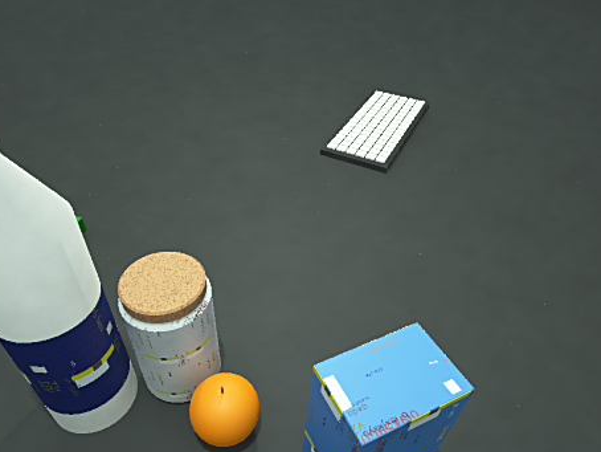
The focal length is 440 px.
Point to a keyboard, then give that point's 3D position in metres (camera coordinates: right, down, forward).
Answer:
[376,131], at (0.149, -0.184, 0.891)

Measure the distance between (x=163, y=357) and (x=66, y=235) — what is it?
0.15 m

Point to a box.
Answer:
(379, 416)

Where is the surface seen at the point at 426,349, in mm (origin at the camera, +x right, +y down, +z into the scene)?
(95, 93, 333)

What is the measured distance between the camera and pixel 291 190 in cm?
75.6

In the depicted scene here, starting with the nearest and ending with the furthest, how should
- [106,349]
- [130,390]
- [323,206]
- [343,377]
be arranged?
[343,377] → [106,349] → [130,390] → [323,206]

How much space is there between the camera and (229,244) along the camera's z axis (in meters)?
0.64

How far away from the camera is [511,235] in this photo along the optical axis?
2.274 feet

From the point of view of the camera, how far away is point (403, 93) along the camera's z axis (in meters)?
1.08

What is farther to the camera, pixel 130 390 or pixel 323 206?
pixel 323 206

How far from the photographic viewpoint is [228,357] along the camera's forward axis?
0.50 metres

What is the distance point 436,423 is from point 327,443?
84mm

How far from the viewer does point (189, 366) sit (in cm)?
41.2

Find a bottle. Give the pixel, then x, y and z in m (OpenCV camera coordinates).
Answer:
(31, 277), at (-0.182, 0.035, 0.288)

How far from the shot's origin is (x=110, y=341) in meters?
0.38

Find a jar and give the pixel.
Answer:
(170,324)

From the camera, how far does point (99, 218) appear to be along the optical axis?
2.215 feet

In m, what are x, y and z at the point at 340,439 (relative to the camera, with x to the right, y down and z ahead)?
(0.029, 0.152, 0.307)

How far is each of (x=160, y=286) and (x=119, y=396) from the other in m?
0.14

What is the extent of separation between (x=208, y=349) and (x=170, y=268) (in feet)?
0.30

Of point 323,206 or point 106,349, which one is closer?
point 106,349
